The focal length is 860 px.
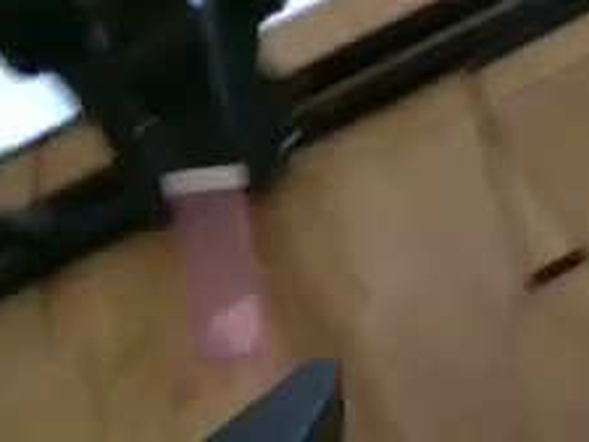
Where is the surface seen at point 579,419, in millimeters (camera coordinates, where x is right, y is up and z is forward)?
(157, -109, 449)

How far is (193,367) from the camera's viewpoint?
0.583 m

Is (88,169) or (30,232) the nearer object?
(30,232)

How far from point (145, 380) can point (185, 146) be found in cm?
35.0

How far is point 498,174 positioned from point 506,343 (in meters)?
0.139

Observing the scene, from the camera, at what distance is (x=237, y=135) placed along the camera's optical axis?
10.76 inches

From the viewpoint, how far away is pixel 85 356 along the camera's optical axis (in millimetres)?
627

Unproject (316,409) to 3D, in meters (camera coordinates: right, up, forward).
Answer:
(0.003, -0.019, 0.086)

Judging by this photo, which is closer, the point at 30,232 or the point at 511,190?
the point at 511,190

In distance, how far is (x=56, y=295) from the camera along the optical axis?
0.680 m

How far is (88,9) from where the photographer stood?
0.247 meters

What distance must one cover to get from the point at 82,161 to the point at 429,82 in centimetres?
31.0

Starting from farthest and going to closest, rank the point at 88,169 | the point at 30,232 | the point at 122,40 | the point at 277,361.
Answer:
the point at 88,169
the point at 30,232
the point at 277,361
the point at 122,40

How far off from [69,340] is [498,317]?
31.6 cm

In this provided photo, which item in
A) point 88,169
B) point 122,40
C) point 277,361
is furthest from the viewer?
point 88,169

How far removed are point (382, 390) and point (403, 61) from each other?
0.954 feet

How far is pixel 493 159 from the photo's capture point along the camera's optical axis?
0.600 meters

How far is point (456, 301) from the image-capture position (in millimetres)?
535

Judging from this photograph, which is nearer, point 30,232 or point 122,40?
point 122,40

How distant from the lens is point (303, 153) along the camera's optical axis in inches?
26.78

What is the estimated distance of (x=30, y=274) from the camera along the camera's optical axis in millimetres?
701

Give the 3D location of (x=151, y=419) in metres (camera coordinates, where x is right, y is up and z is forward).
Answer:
(-0.091, -0.129, 0.568)

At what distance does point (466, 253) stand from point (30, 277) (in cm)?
35.1
